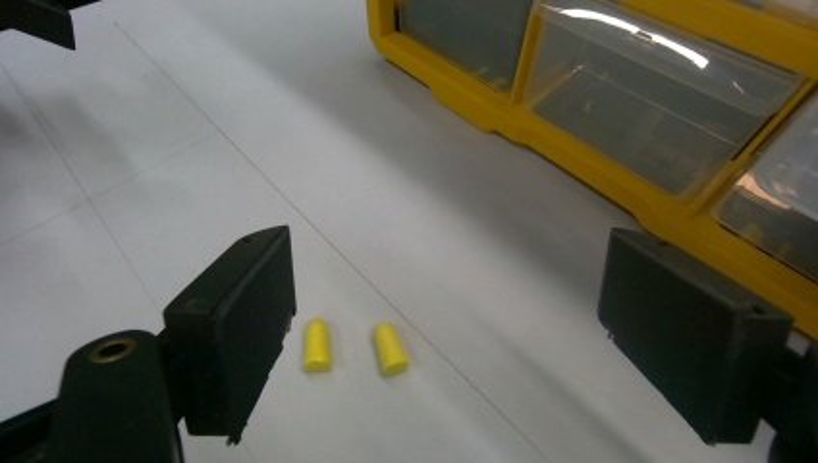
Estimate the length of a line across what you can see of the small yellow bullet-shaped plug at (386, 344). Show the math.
Actual size ≈ 2.4 cm
Opposite edges: (378, 324), (397, 372)
Size in the image = sqrt((397 - 378)^2 + (372 - 324)^2) = 52 px
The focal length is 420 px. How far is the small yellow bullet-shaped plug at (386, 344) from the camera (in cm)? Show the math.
Depth = focal length * actual size / size in the image = 420 * 2.4 / 52 = 19.4 cm
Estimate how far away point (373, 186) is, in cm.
26.7
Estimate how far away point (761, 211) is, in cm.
19.9
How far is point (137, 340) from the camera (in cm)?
6.5
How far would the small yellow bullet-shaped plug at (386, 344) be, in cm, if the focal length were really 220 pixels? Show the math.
Depth = focal length * actual size / size in the image = 220 * 2.4 / 52 = 10.2 cm
